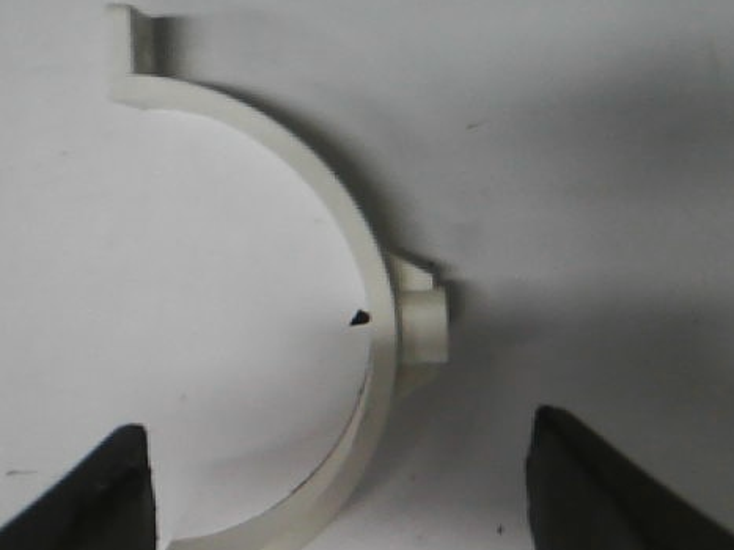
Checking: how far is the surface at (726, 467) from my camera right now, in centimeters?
20.6 centimeters
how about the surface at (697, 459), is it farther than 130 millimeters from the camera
Yes
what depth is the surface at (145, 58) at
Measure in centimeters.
18.7 centimeters
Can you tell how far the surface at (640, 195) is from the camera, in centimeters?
19.9 centimeters
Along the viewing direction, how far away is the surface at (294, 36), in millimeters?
194 millimeters
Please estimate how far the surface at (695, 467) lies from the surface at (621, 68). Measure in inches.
4.1 inches
